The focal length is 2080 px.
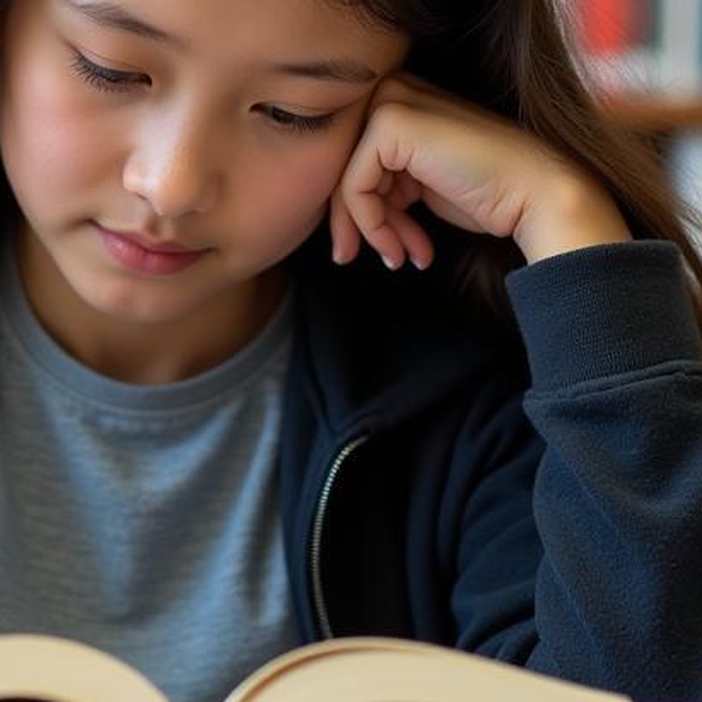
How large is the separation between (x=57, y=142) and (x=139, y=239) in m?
0.07

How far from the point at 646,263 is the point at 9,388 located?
1.43 ft

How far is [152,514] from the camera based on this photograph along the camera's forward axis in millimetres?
1322

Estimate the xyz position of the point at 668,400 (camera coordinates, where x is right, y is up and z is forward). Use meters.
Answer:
(0.16, -0.02, 1.06)

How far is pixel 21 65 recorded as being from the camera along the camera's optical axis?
45.2 inches

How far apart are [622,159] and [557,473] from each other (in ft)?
0.79

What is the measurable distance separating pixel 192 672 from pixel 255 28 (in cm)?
43

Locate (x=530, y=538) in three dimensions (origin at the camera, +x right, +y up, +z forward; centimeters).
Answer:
(10, -11, 122)

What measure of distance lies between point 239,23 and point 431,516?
36 cm

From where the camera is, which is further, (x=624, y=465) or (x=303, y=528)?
(x=303, y=528)

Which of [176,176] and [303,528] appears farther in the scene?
[303,528]

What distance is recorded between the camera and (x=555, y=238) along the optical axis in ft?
3.79

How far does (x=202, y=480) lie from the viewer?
1.33m

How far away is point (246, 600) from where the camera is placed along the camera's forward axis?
1.31 metres

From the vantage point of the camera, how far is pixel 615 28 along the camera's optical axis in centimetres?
273

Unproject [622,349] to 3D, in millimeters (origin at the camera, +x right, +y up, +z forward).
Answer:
(139, 1, 1085)

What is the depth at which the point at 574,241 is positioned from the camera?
3.78 feet

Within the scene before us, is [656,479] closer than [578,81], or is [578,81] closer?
[656,479]

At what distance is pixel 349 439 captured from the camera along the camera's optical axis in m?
1.24

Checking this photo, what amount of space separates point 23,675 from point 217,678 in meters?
0.65

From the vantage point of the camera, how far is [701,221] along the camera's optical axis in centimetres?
131
